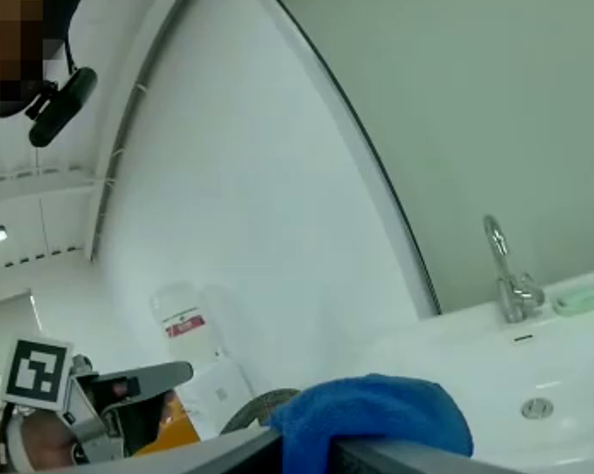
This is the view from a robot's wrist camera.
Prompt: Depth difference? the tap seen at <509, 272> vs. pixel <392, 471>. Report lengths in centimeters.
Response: 45.0 centimeters

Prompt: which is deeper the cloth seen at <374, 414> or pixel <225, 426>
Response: Pixel <225, 426>

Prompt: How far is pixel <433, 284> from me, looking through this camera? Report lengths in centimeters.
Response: 81.3 centimeters

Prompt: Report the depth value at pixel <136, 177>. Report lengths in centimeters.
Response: 195.0 centimeters

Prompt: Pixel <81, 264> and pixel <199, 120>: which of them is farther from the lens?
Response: Pixel <81, 264>

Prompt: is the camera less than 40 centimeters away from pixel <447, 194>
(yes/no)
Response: No

